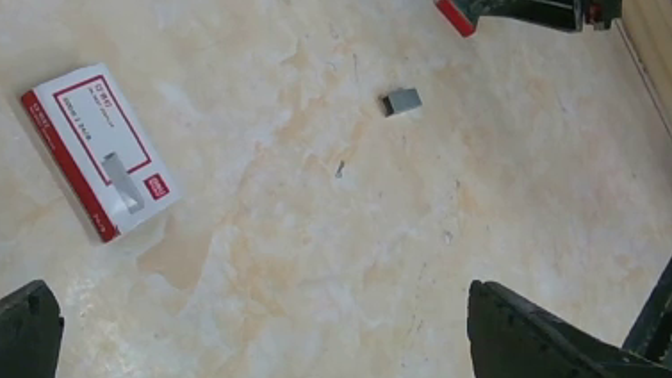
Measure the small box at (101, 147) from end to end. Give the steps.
Actual size ≈ 6.8 cm
Edges: (60, 77), (144, 220)
Apparent size = √((144 − 60)² + (220 − 77)²) = 166 px
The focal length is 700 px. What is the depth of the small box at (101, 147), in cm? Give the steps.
Depth = focal length × actual size ÷ apparent size = 700 × 6.8 ÷ 166 = 28.7 cm
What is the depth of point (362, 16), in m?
0.447
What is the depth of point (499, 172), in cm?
50.0
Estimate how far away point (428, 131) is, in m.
0.459
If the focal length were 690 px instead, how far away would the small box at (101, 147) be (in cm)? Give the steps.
Depth = focal length × actual size ÷ apparent size = 690 × 6.8 ÷ 166 = 28.3 cm
